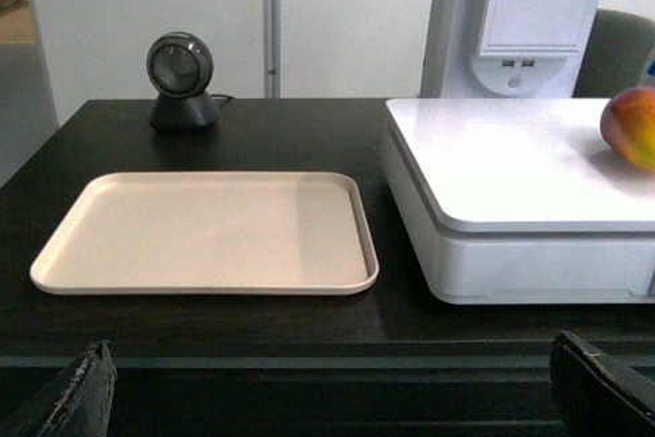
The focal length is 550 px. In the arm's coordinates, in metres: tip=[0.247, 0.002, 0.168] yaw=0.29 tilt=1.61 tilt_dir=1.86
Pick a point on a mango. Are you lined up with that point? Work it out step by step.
Mango: at (648, 128)
Going straight down, the gripper lands: below the picture
Offset right in the picture ≈ 0.281 m
Offset up in the picture ≈ 0.328 m
Picture right, in the arm's axes = (cos(yaw), sin(yaw)) = (cos(0.29), sin(0.29)) = (0.958, 0.286)
Picture up, in the arm's axes = (-sin(yaw), cos(yaw)) = (-0.286, 0.958)
Move = offset right * picture right + offset up * picture up = 0.281 * (0.958, 0.286) + 0.328 * (-0.286, 0.958) = (0.175, 0.395) m
Target = tip + move = (0.247, 0.002) + (0.175, 0.395) = (0.422, 0.397) m
Length of the move = sqrt(0.175^2 + 0.395^2) = 0.432 m
Lined up (within 0.02 m)? 0.432 >= 0.02, so no
